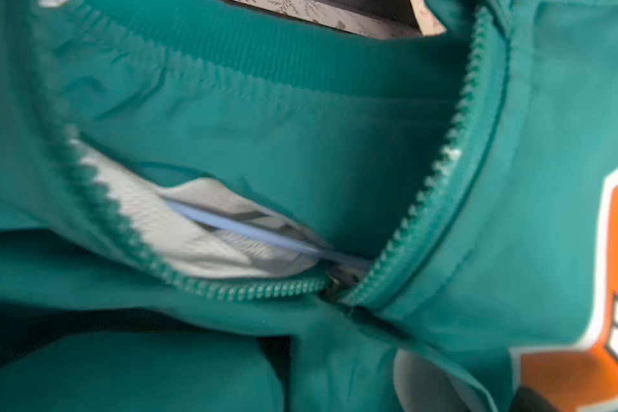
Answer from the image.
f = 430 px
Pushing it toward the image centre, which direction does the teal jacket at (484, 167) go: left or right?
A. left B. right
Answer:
A
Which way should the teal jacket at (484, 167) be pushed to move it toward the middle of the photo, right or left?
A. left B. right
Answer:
A
